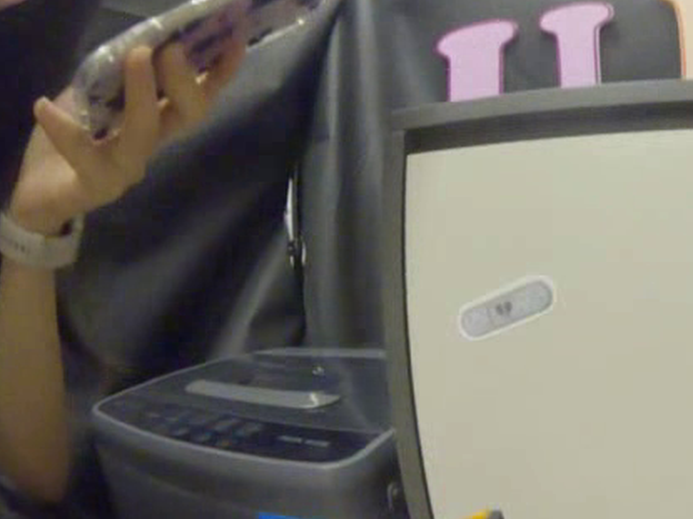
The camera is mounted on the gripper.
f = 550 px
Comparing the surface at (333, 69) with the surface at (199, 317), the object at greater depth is the surface at (333, 69).
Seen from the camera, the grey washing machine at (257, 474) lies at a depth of 37.2 centimeters.
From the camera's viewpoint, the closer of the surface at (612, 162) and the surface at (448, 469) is the surface at (612, 162).
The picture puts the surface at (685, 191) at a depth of 23.4 centimeters.
